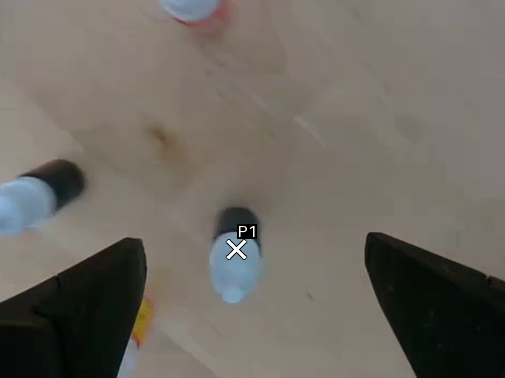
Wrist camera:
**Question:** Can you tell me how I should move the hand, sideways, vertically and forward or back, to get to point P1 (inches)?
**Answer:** 0.2 in left / 0.4 in down / 0.5 in forward

